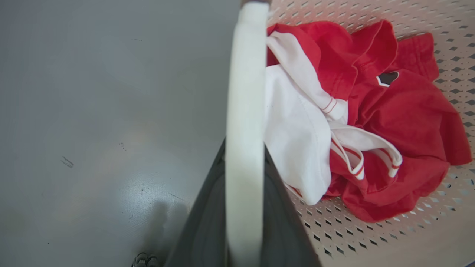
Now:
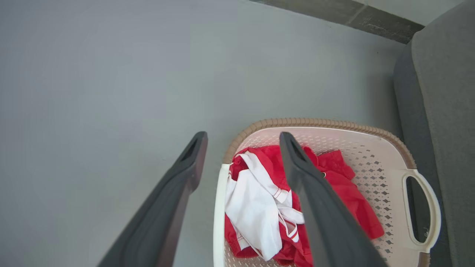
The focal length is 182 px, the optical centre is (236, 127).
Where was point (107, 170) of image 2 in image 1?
[88, 56]
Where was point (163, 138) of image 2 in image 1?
[133, 20]
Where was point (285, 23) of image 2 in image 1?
out of view
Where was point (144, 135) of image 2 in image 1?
[113, 19]
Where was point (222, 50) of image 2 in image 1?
out of view
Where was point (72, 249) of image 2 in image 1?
[81, 125]
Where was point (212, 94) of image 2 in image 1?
out of view
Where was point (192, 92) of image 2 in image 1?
out of view
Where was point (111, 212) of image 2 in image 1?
[104, 93]
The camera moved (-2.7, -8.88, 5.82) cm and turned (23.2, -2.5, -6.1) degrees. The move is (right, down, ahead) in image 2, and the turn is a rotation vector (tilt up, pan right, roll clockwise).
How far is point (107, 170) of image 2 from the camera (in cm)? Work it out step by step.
Same point in image 1: (88, 56)
Lens distortion: too large to triangulate
Depth ≈ 29.7 cm
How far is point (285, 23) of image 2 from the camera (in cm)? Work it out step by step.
Same point in image 1: out of view, so can't triangulate
Depth ≈ 45.5 cm
